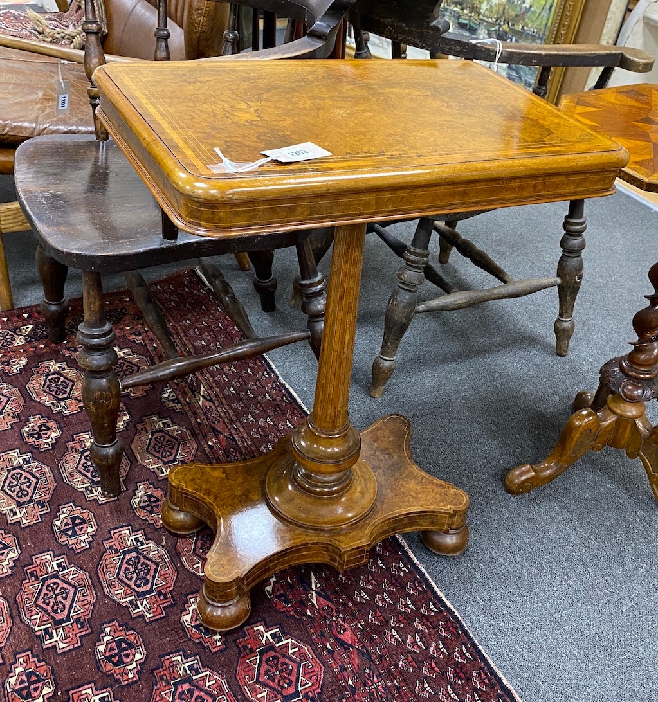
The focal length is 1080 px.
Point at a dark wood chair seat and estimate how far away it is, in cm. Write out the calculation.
Location: (103, 207)
Endpoints: (17, 170), (301, 239)
Size in the image = √((301 − 17)² + (239 − 170)²) = 292 px
Real size ≈ 41.1 cm
Distance = focal length × real size ÷ size in the image = 1080 × 41.1 ÷ 292 = 152.0 cm
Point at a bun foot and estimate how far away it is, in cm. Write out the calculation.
Location: (223, 611)
Endpoints: (198, 611), (251, 611)
Size in the image = 251 − 198 = 53 px
Real size ≈ 6.9 cm
Distance = focal length × real size ÷ size in the image = 1080 × 6.9 ÷ 53 = 140.6 cm
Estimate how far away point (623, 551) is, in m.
1.599
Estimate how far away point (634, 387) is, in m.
1.613
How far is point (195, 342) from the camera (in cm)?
195.2
